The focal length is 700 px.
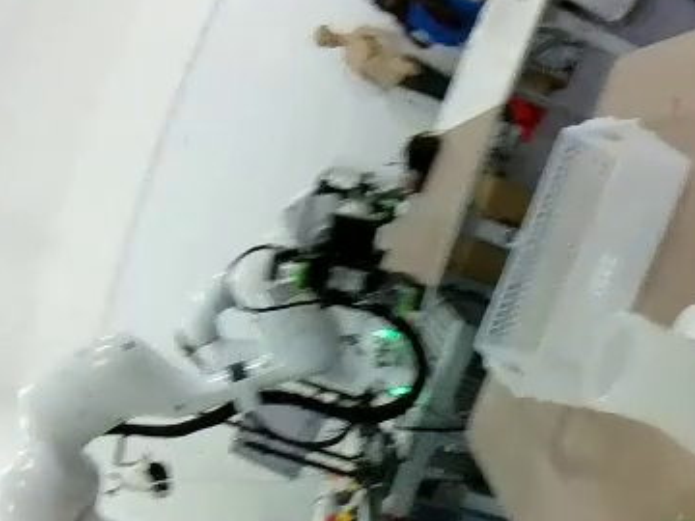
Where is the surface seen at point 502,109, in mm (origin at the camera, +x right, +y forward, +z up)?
(361, 1617, 366)

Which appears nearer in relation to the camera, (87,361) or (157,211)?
(87,361)

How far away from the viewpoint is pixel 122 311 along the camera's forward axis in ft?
14.240

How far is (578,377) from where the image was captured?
0.640 metres

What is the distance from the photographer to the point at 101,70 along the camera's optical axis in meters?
4.037

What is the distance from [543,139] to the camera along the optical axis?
3.598 m

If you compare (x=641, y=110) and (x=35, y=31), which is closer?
(x=641, y=110)

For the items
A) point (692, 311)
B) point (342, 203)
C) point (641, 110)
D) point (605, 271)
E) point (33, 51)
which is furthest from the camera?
point (33, 51)

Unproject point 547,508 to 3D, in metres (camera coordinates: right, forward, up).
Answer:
(0.197, 0.648, -0.247)

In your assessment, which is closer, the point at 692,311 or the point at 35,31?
the point at 692,311

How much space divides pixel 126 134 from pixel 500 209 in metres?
2.313

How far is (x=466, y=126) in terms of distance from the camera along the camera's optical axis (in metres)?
1.998

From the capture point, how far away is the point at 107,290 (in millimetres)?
4289

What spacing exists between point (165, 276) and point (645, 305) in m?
3.977

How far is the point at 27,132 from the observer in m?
4.069

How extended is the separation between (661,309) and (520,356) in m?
0.246

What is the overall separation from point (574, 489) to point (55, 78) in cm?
420.9

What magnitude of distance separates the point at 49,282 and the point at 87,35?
155.4cm

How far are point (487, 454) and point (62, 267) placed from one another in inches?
154.85

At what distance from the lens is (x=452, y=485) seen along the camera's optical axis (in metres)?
2.079

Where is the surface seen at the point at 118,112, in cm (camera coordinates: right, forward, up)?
(-140.6, 409.2, 91.6)

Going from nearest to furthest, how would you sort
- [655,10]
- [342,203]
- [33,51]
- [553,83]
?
1. [342,203]
2. [655,10]
3. [553,83]
4. [33,51]

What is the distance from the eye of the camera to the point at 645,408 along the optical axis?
11.23 inches
